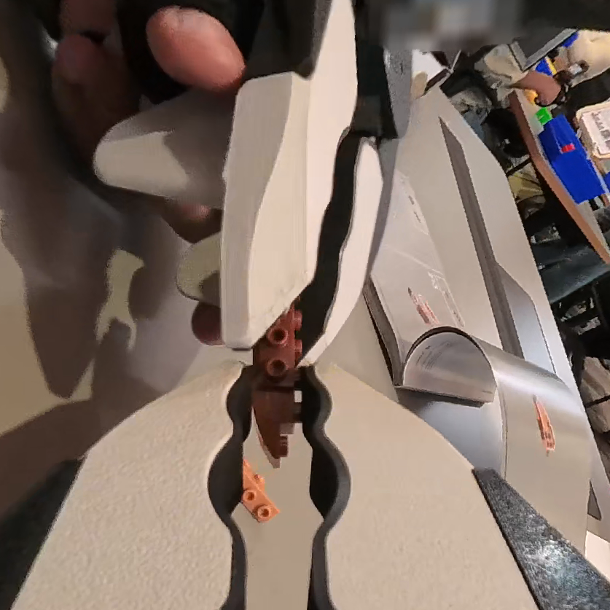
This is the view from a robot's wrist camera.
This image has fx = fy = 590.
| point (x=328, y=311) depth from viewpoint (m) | 0.148 |
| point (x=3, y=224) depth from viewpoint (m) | 0.181 |
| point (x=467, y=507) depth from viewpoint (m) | 0.085 |
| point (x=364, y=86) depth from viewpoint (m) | 0.189 |
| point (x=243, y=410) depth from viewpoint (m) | 0.116 |
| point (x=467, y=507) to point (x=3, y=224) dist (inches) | 6.3 |
